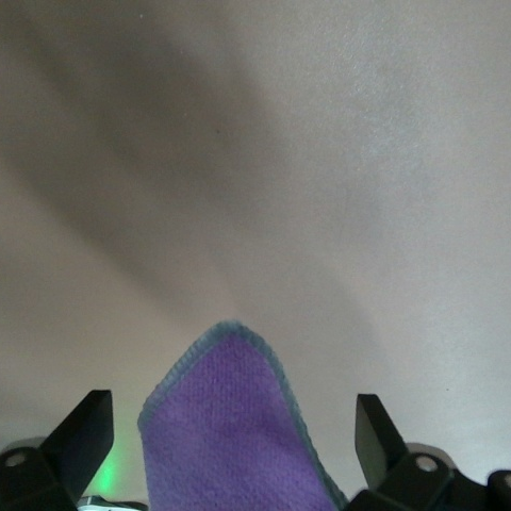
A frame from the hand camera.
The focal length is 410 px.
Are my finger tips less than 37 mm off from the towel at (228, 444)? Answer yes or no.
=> yes
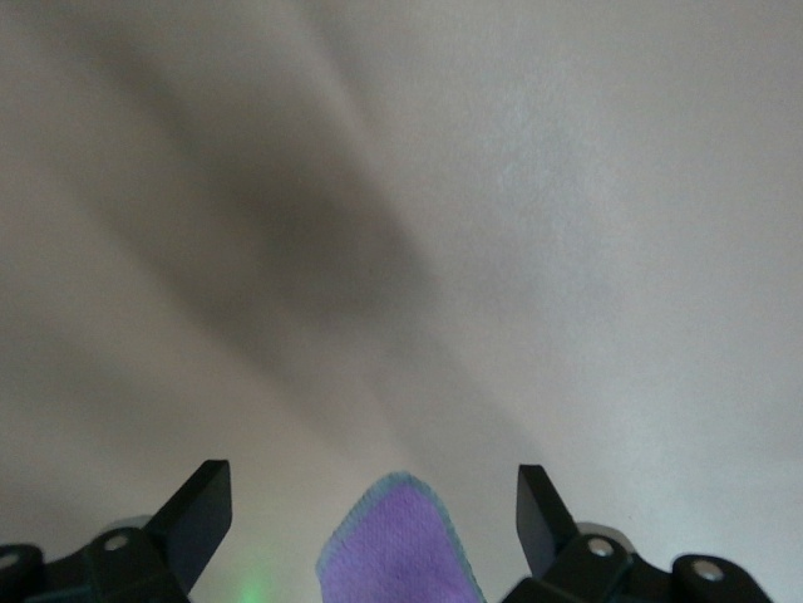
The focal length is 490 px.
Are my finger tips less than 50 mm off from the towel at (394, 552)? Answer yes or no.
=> yes
